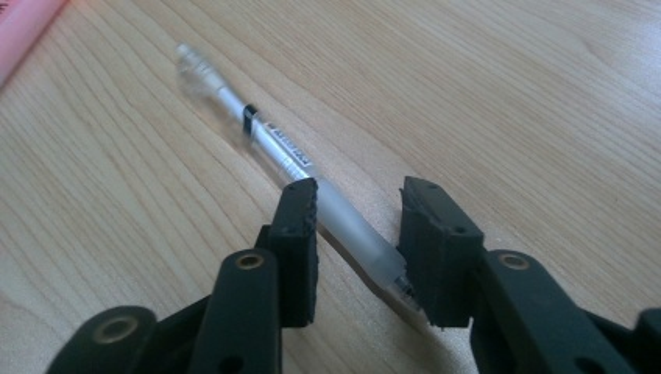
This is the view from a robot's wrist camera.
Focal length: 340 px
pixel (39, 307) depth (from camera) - 10.8 centimeters.
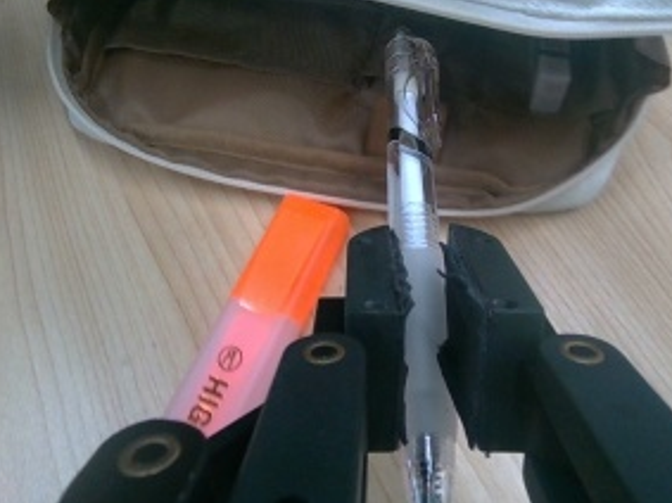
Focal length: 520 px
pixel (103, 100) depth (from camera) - 20.4 centimeters.
